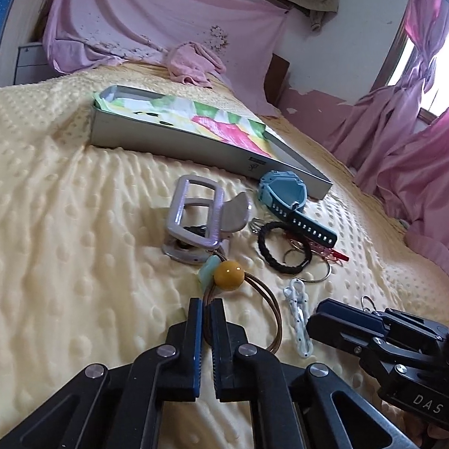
> Suppose a robot must pull the shallow grey tray at (111,129), not push it, so it ends up further off-centre in the image. Which side of the shallow grey tray at (111,129) should the gripper hold, right or left? Return JSON.
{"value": "left"}
> Relative to the shallow grey tray at (111,129), is steering to the right a move toward or away from it? Return JSON.
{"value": "away from"}
